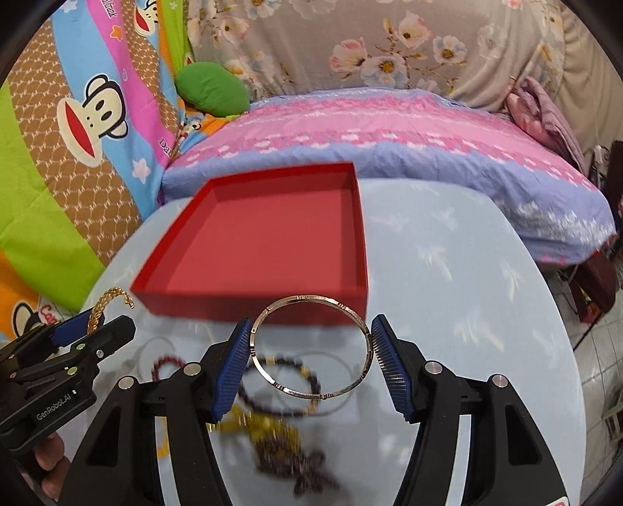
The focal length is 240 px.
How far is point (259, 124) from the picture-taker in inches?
25.55

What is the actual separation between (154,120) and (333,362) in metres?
0.67

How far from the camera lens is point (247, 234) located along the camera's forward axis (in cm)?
31.7

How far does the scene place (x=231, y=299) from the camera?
18.5cm

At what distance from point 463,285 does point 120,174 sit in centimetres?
59.5

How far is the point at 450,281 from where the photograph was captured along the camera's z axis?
0.22m

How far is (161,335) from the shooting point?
217mm

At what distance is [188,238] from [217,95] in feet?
2.43

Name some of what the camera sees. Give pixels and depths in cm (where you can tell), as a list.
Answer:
- thin gold ring bangle (312,395)
- blurred dark bead strand (308,467)
- red box (265,241): 30.1 cm
- round table (467,311): 19.0 cm

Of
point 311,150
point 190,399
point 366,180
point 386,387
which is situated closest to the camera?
point 190,399

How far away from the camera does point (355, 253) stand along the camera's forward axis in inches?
10.34

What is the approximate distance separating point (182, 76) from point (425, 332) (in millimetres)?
1053

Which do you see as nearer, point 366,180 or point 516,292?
point 516,292

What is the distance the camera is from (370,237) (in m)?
0.28

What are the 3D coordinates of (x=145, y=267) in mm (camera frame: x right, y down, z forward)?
(-193, 7, 229)

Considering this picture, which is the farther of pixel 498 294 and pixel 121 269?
pixel 121 269

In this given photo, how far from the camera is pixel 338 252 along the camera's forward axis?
268mm

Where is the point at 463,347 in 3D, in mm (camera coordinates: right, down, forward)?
(129, 73, 168)
